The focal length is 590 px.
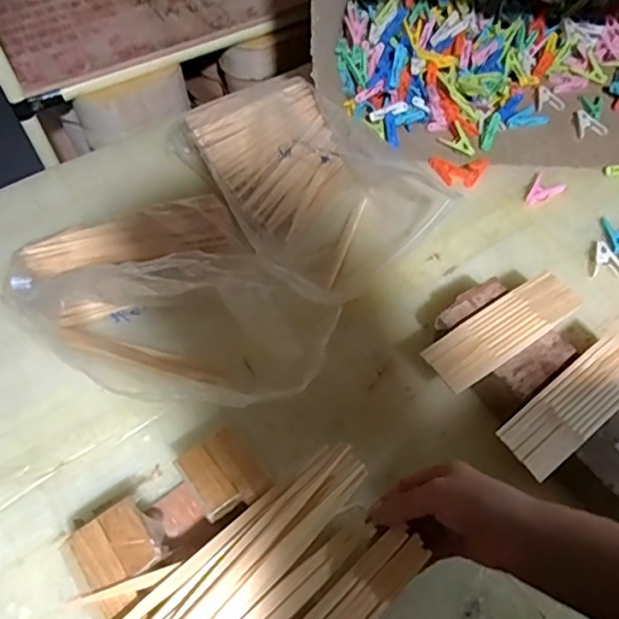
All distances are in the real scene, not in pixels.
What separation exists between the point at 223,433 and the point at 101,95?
68.0 centimetres

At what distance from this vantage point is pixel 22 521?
556 mm

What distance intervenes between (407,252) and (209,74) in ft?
2.485

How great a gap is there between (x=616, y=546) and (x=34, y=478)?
0.511m

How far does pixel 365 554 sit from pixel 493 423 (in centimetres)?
20.7

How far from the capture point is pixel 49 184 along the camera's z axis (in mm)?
837

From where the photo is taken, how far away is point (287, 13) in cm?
105.6

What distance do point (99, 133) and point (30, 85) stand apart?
0.132 meters

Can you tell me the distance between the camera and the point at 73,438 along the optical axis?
60.5 cm

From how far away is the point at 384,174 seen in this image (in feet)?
2.658

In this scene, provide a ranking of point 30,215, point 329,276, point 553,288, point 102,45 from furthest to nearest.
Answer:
point 102,45 > point 30,215 > point 329,276 > point 553,288

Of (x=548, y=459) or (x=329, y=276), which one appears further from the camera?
(x=329, y=276)

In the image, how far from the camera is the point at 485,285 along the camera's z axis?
2.044 feet

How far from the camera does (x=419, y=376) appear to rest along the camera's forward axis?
628 mm

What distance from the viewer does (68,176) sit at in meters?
0.844

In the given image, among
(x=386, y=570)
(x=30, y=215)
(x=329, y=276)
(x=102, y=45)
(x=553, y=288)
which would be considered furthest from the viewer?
(x=102, y=45)

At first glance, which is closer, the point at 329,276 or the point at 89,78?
the point at 329,276

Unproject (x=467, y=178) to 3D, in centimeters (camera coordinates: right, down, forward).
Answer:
(21.6, -18.0, 80.5)

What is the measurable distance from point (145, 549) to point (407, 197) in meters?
0.536

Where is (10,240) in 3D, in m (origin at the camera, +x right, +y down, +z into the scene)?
(-0.395, -0.091, 0.777)

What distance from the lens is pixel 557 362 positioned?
0.561 metres

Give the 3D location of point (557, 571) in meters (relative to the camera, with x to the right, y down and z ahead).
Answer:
(0.168, 0.178, 0.398)

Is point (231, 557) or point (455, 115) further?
point (455, 115)
